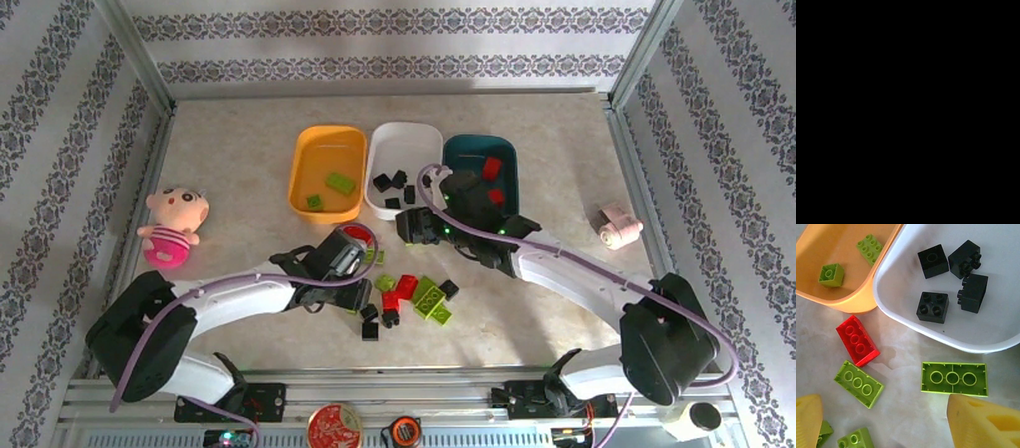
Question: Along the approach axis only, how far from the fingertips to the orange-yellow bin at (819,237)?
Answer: about 29.3 centimetres

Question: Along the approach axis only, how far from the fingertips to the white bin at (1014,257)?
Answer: about 18.1 centimetres

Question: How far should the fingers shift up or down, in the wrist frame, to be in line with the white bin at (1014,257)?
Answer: 4.8 centimetres up

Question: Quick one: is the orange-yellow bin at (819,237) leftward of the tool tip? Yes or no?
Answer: yes

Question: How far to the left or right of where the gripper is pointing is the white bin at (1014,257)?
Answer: 15.8 centimetres right

